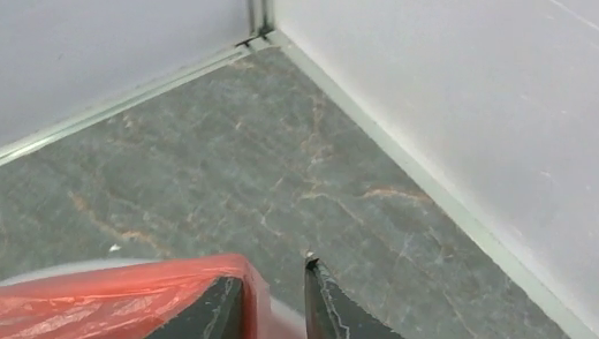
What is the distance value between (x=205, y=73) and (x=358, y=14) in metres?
0.223

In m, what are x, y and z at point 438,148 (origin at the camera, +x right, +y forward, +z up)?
(0.152, 0.558, 0.022)

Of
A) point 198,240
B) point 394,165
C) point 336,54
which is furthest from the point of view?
point 336,54

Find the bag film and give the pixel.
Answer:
(25, 309)

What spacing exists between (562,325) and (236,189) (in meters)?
0.356

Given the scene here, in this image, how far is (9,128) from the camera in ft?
2.126

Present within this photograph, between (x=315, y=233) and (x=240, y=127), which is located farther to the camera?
(x=240, y=127)

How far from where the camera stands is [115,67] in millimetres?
686

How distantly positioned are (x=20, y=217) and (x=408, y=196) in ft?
1.414

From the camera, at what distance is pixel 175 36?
71.4 cm

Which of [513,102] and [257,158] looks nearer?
[513,102]

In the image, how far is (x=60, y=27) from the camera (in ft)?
1.985

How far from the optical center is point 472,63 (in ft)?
1.534

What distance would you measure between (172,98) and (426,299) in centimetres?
40.0

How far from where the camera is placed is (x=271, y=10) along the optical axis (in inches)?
29.35

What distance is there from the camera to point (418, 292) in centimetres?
48.5

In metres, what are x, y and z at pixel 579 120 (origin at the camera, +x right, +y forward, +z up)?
(0.218, 0.400, 0.037)

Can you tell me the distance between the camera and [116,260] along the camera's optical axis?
503 mm
